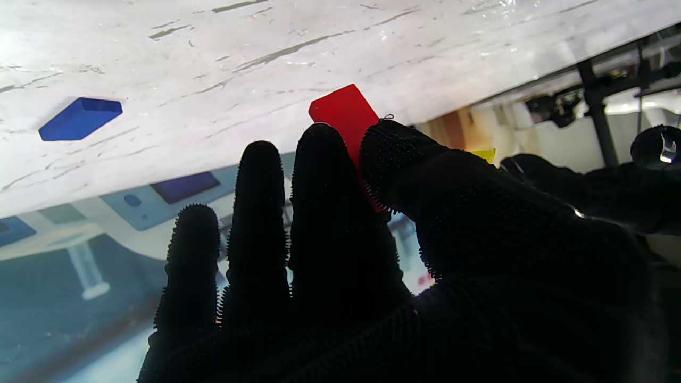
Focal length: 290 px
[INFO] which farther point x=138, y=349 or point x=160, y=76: point x=138, y=349
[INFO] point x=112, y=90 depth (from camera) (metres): 0.127
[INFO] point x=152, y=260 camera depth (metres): 0.537
